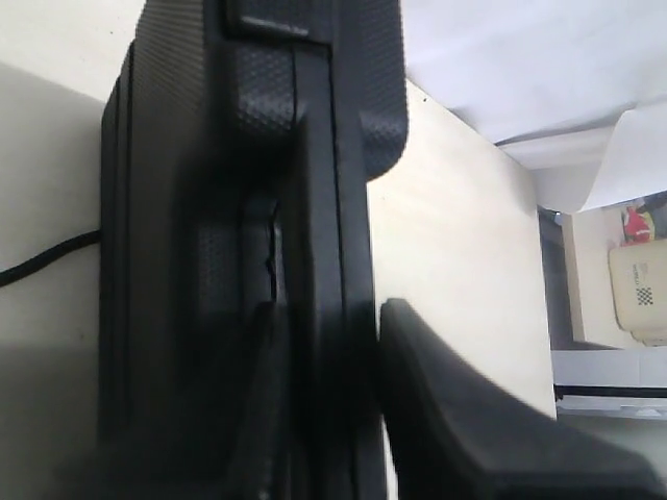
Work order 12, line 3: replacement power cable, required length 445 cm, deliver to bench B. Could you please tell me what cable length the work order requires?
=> 445 cm
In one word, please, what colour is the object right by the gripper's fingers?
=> Black.
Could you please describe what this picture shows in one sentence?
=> A close view from a gripper shows a large black textured object on a pale surface, with a black cord to the left and a beige item and something red in the background on the right.
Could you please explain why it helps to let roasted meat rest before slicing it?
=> Resting helps the meat keep more of its juices when it is sliced.
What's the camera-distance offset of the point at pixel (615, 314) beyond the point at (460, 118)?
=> Approximately 40.8 centimeters.
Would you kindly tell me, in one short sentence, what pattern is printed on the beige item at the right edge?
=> It has a small dark checkered pattern.
